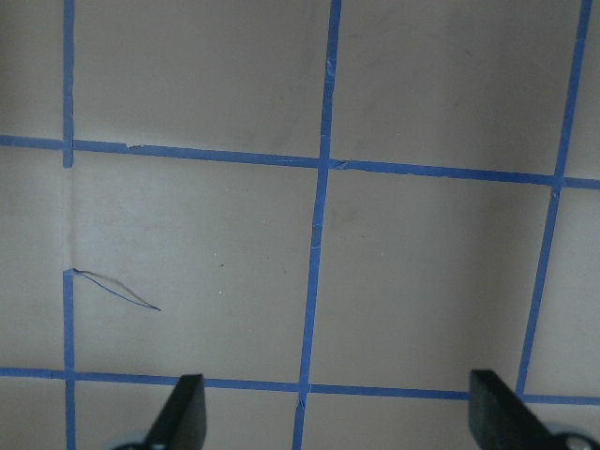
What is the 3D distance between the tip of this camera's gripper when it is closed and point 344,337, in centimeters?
30.9

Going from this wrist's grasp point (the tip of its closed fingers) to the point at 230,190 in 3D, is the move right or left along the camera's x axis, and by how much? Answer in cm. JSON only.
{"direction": "left", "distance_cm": 8.2}

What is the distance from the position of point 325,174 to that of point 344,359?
19.8cm

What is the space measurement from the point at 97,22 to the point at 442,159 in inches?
13.73

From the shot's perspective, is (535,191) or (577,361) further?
(577,361)

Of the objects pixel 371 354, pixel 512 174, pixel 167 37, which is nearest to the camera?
pixel 167 37

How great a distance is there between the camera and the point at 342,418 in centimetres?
47.8

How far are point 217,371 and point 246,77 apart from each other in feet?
0.989

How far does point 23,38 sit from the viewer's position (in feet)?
1.302

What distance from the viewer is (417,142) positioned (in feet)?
1.401

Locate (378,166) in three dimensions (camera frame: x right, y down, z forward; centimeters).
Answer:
(7.5, -5.8, 43.0)

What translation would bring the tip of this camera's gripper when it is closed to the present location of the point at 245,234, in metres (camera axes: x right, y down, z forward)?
(-0.069, -0.048, 0.277)

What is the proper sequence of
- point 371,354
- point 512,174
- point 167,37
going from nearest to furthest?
point 167,37 < point 512,174 < point 371,354

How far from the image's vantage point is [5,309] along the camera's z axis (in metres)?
0.442

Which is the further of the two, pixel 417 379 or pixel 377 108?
pixel 417 379

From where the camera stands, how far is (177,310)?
44.9 cm

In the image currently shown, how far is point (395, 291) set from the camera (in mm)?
454

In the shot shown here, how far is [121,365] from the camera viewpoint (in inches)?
18.01

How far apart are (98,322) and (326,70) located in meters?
0.341

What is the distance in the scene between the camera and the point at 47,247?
0.432m

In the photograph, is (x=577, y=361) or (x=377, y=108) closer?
(x=377, y=108)

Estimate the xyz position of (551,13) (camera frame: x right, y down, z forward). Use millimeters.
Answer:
(236, -200, 410)

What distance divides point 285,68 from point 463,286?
0.931ft

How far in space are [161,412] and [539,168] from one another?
433 millimetres

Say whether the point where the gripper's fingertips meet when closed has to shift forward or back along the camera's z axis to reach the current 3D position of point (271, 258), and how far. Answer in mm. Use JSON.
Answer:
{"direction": "forward", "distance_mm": 282}

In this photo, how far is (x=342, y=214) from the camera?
1.433 feet

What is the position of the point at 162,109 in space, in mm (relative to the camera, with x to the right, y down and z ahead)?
(-132, -110, 412)
